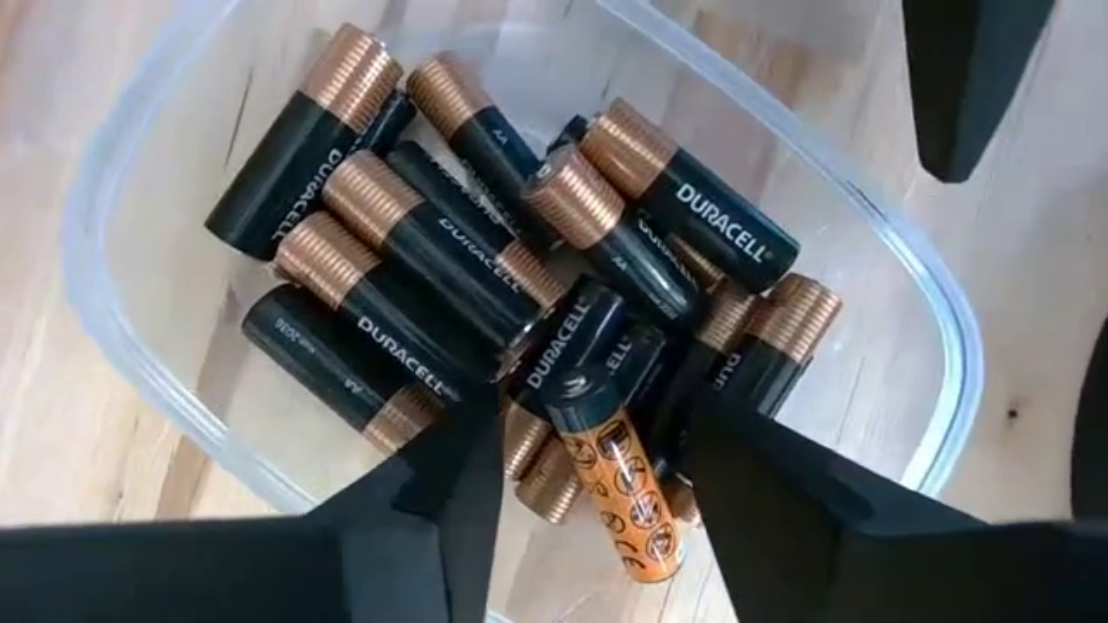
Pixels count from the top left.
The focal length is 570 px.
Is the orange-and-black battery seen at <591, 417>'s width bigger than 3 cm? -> nope
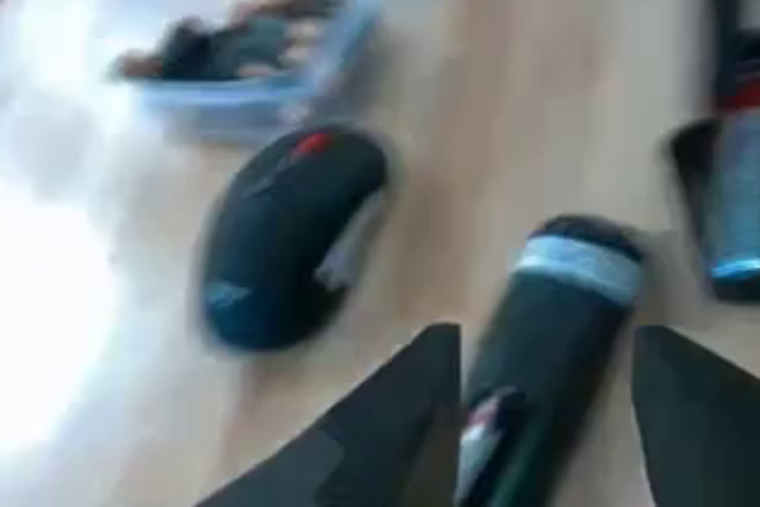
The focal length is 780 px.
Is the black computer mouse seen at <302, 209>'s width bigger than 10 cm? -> nope
